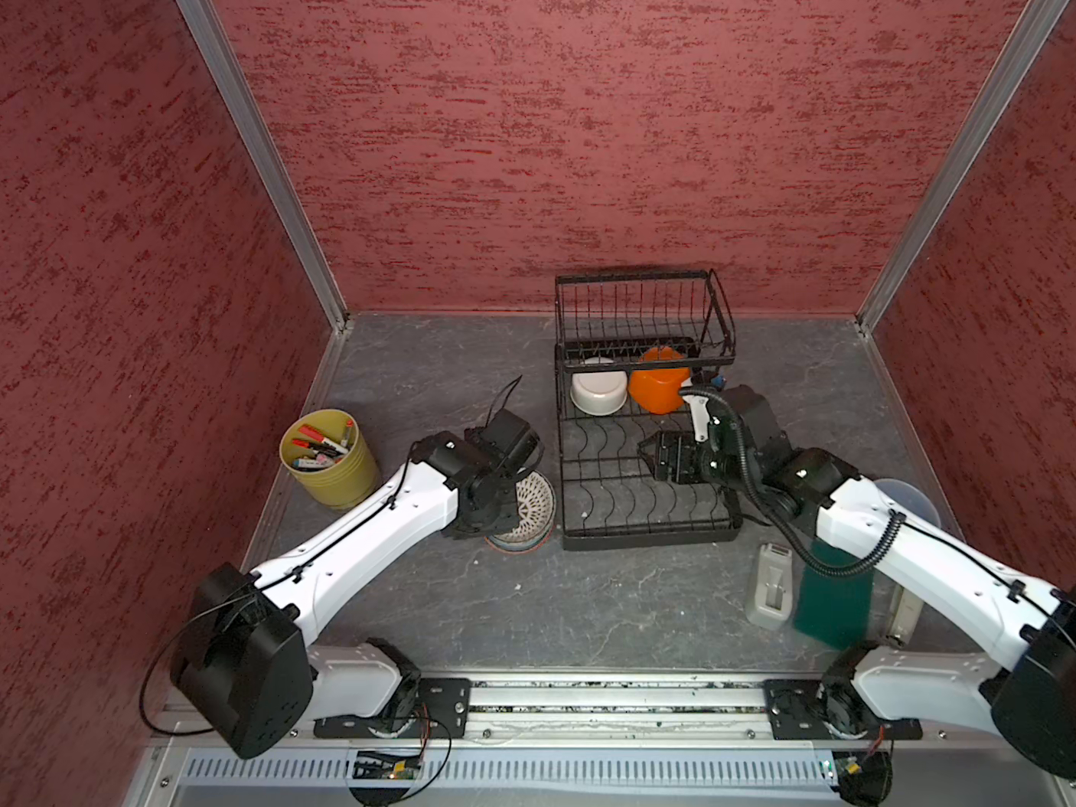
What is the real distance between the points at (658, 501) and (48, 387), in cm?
80.1
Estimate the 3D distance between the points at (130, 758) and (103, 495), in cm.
34.6
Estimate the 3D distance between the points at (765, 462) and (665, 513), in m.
0.36
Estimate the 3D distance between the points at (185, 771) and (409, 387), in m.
0.65
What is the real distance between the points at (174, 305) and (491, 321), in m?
0.59
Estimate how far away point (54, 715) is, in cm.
59.5
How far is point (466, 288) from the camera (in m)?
1.21
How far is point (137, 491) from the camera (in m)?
0.70
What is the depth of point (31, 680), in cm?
57.0
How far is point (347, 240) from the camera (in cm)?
112.2
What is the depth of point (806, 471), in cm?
57.3
